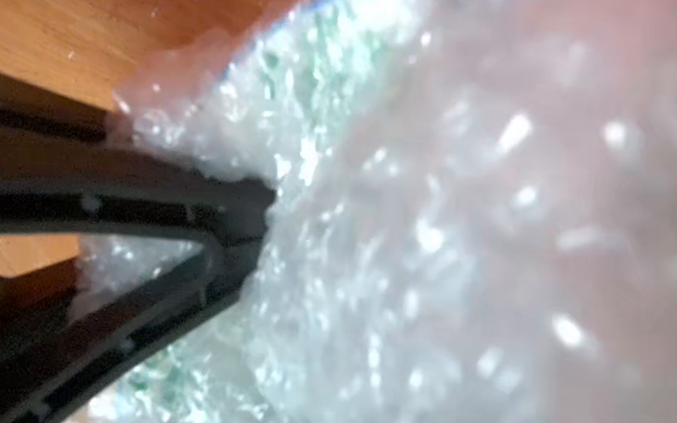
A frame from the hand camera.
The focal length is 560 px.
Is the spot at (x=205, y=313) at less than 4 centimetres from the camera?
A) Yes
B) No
B
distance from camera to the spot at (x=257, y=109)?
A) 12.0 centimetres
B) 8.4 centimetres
B
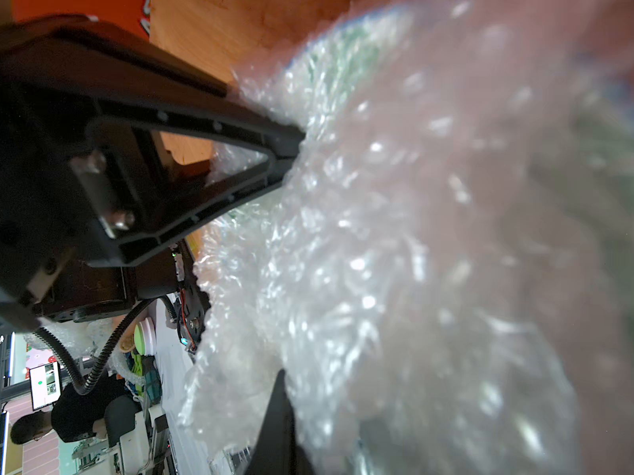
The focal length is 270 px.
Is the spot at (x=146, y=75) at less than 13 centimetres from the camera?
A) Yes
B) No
A
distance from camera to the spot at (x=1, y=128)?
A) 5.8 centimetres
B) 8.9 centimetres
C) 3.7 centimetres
A
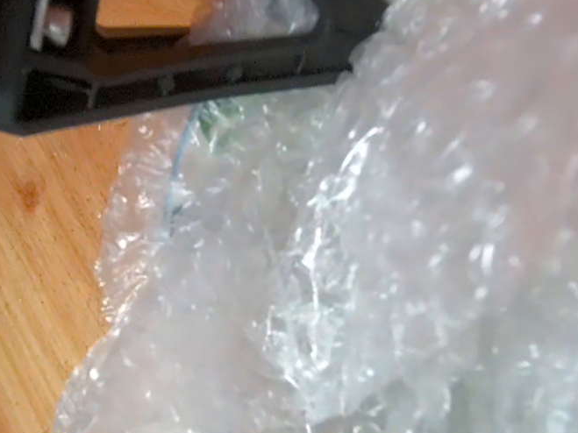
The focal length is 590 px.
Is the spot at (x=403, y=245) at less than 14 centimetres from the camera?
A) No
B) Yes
B
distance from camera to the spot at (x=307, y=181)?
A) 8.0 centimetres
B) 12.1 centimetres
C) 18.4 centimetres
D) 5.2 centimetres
B
